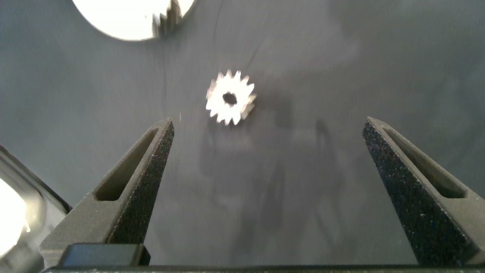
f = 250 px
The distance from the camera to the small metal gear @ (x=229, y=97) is 22 centimeters.
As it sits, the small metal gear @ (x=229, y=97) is 2 centimeters tall.
